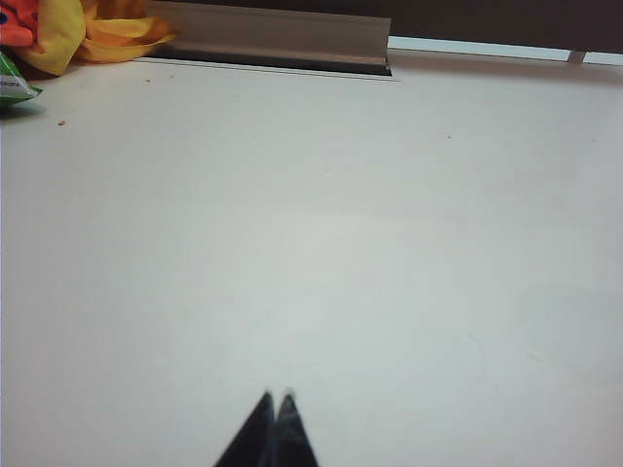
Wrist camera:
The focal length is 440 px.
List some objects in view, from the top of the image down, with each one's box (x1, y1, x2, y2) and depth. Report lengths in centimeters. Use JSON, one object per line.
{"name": "orange yellow cloth", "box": [14, 0, 175, 75], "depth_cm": 58.6}
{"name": "green chip bag", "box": [0, 51, 42, 108], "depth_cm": 43.8}

